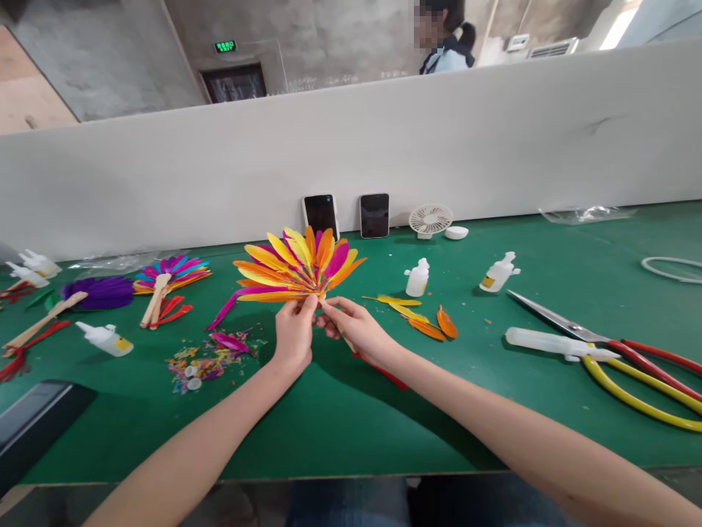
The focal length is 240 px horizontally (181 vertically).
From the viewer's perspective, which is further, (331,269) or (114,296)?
(114,296)

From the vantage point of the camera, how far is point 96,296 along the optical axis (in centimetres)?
42.9

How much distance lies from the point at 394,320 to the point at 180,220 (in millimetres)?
619

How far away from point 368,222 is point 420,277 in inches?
22.25

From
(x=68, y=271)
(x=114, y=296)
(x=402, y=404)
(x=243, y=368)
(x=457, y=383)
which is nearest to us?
(x=457, y=383)

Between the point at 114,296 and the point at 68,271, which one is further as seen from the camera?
the point at 68,271

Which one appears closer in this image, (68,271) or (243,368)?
(243,368)

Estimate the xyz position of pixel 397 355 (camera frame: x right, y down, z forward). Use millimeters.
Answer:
(48, 131, 265)

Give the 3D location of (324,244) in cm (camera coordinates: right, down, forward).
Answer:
(-3.8, -3.6, 33.3)

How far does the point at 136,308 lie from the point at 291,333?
1.380 feet

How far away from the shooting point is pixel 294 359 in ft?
0.850

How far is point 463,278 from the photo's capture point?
0.503 meters

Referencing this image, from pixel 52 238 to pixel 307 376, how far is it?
857mm

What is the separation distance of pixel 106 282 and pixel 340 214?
0.632 m

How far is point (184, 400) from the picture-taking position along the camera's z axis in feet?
0.883

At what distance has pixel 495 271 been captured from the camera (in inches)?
17.35

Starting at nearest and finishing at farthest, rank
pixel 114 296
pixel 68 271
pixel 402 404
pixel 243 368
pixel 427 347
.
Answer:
1. pixel 402 404
2. pixel 243 368
3. pixel 427 347
4. pixel 114 296
5. pixel 68 271

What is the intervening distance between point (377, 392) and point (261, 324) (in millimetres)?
218

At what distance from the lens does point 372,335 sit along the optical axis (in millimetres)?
277

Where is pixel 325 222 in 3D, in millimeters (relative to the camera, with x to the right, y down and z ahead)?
(-103, -211, 915)

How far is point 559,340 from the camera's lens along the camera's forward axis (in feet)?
1.140

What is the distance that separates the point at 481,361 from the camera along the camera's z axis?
0.338 meters

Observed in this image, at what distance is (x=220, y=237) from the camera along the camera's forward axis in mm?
635
